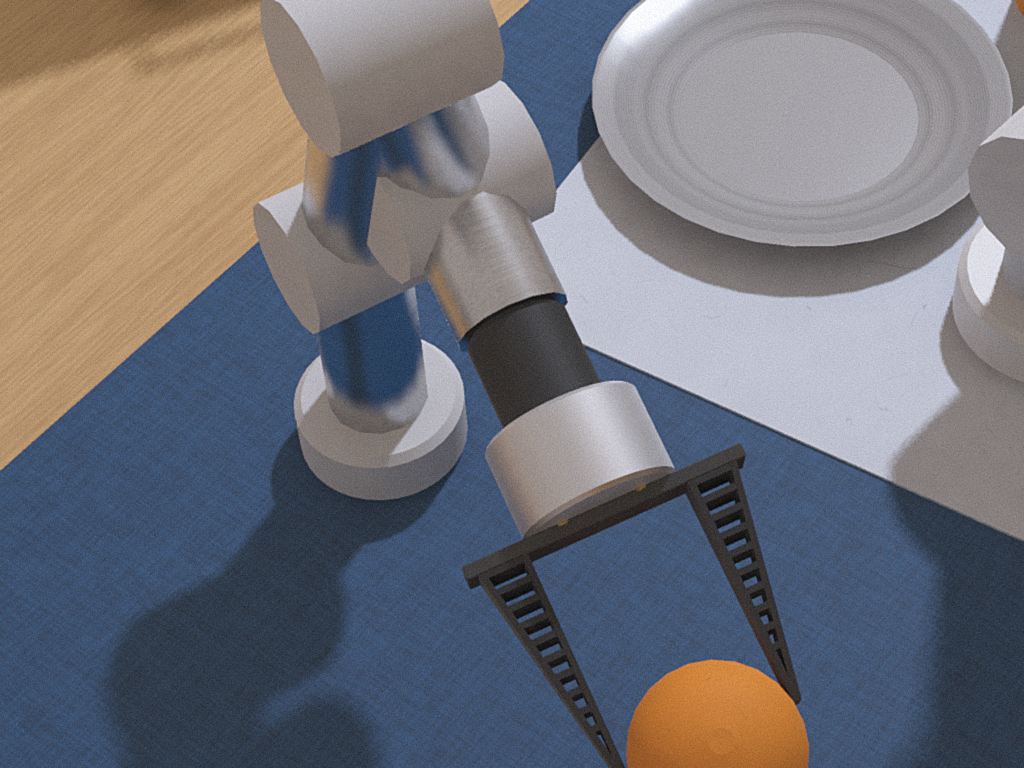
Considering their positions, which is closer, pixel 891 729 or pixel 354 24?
pixel 354 24

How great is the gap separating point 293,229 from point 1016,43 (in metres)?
0.513

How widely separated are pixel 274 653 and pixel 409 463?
0.369 ft

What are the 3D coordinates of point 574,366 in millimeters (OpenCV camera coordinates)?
(25, -7, 868)

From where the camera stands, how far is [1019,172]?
101.3cm

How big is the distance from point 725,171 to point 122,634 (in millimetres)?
418

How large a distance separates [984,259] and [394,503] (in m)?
0.326

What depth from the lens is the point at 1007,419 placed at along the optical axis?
1.089m

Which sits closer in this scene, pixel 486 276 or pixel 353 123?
pixel 353 123

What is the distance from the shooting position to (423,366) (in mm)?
1051

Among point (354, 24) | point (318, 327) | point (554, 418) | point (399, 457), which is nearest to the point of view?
point (354, 24)

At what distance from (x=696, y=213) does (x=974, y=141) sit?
6.40 inches

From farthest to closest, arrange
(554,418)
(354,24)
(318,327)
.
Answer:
1. (318,327)
2. (554,418)
3. (354,24)

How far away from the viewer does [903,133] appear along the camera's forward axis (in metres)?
1.209

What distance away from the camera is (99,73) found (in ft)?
7.219

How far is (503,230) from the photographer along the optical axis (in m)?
0.881

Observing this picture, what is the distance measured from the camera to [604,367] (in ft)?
3.685

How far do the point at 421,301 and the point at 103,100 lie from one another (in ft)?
3.637

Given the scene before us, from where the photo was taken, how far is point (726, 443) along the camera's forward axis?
1.090 meters

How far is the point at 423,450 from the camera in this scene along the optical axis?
1.055 metres

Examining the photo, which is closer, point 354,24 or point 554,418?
point 354,24

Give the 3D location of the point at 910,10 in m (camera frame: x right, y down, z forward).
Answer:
(0.230, -0.216, 1.253)

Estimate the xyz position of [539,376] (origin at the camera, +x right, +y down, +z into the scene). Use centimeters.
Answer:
(1.1, -0.3, 86.3)
